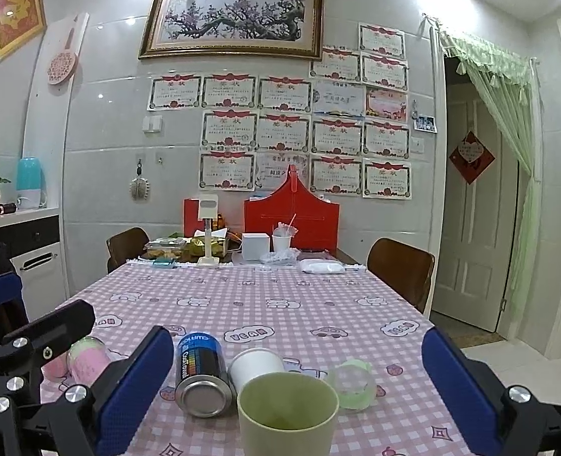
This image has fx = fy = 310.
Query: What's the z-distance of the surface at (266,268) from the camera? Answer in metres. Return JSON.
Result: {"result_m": 1.01}
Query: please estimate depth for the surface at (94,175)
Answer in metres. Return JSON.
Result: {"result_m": 1.45}
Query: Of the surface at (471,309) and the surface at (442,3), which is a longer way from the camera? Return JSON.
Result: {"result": "surface at (471,309)"}
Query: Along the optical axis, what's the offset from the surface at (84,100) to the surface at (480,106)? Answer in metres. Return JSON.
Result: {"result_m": 0.57}
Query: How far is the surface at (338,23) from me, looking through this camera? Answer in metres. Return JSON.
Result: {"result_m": 1.44}
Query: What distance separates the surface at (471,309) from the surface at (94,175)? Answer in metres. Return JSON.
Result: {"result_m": 2.79}
